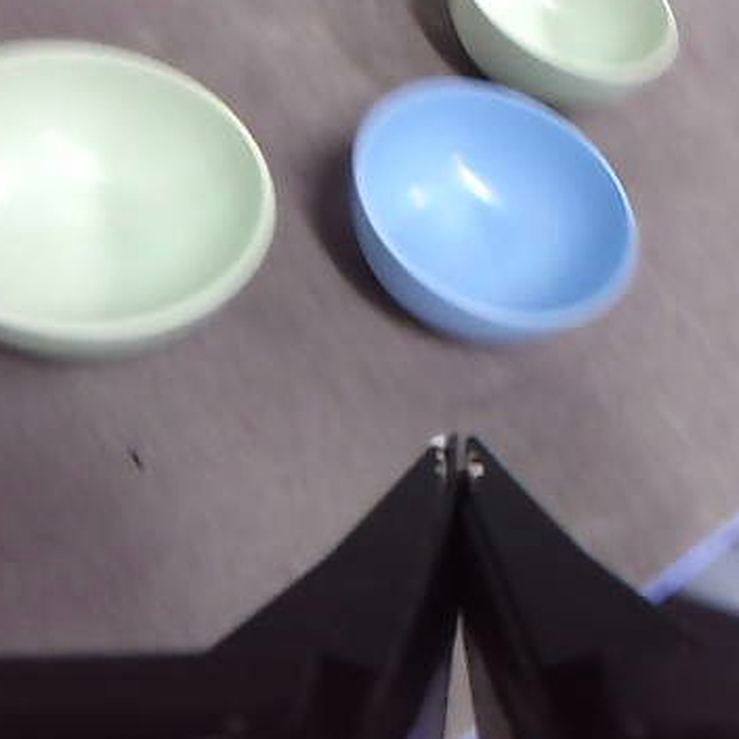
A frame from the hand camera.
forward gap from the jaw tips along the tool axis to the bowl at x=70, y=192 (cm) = 28.1
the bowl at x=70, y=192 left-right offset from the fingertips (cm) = left 16.5
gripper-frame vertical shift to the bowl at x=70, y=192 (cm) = down 3.7
